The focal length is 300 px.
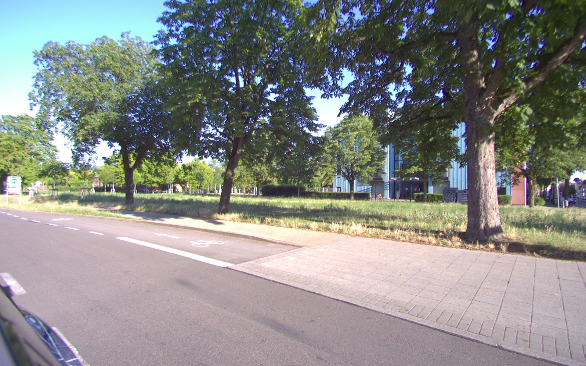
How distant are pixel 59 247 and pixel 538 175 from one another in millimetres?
32344

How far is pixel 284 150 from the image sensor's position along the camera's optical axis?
478 inches

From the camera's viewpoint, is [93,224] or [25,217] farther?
[25,217]

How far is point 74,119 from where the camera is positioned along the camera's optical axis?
17743 mm

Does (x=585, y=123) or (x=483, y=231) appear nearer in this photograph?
(x=483, y=231)

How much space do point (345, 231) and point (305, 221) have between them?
2.54 m

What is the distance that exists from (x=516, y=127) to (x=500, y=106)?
0.99 m

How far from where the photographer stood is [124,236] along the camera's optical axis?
8968 millimetres

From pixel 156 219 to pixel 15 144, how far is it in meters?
48.1

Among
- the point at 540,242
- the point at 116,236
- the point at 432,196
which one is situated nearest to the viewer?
the point at 540,242

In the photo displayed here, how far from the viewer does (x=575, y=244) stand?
6.26m

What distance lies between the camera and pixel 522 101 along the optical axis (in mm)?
7433

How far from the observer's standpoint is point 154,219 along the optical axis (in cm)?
1267

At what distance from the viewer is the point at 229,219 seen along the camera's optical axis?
12324mm

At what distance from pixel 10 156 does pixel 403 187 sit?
57715 mm

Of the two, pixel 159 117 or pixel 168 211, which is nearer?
pixel 168 211

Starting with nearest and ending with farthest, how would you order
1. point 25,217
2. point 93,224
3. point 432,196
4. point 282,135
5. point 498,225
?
1. point 498,225
2. point 282,135
3. point 93,224
4. point 25,217
5. point 432,196

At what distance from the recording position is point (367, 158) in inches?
1299

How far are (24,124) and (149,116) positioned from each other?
39852 millimetres

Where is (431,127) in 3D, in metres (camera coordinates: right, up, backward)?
(5.06, 1.87, -10.75)

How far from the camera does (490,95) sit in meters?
7.04

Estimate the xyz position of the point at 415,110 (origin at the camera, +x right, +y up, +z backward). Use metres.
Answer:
(4.96, 2.70, -11.88)

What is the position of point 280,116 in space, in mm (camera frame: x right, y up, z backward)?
(-296, 2303, -11051)
